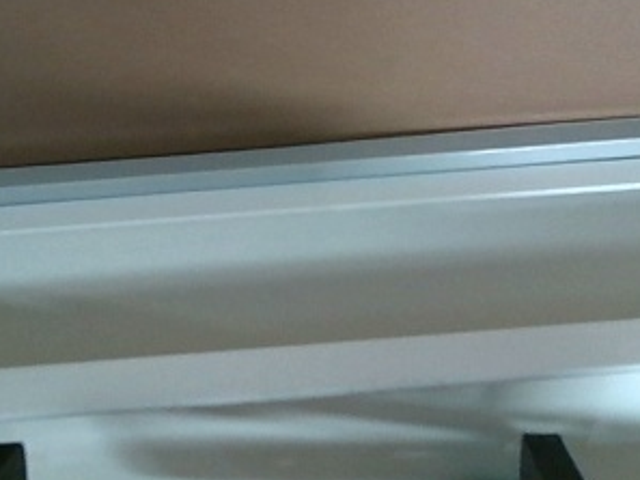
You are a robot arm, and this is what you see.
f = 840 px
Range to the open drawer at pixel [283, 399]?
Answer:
6.0 inches
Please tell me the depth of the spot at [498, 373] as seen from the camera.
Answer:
6.0 inches
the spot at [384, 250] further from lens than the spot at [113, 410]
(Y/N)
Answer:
Y
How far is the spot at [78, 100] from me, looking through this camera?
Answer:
8.6 inches
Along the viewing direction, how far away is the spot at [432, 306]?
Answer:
9.3 inches
